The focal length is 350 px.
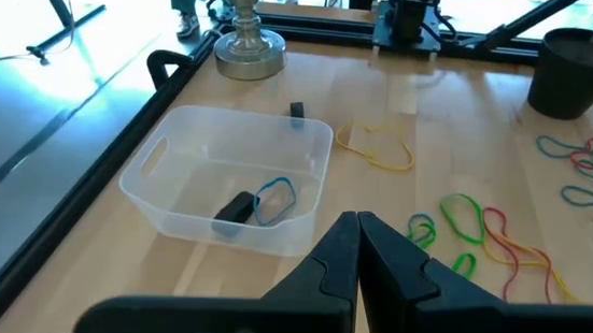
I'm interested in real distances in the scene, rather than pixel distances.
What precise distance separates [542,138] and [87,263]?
604mm

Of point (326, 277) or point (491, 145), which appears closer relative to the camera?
point (326, 277)

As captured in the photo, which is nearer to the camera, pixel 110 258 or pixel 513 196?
pixel 110 258

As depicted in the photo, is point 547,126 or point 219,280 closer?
point 219,280

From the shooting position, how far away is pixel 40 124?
2.126 meters

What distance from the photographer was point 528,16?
1.864 ft

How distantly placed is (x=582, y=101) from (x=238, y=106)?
0.508 metres

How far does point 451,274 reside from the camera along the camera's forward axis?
0.065 meters

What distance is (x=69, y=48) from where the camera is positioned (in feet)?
9.100

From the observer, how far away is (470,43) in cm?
63.2

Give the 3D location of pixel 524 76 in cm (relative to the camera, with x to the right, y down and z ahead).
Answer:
(40.7, -16.1, 59.7)

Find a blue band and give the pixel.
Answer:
[274,199]

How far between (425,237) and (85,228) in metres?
0.382

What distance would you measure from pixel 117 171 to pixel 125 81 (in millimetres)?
2259

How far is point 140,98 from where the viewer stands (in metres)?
2.266

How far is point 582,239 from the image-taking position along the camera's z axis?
367 mm

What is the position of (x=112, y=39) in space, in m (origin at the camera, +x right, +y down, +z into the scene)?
(-1.482, -1.029, 2.879)

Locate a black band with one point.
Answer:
(234, 207)

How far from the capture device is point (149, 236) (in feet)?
1.290
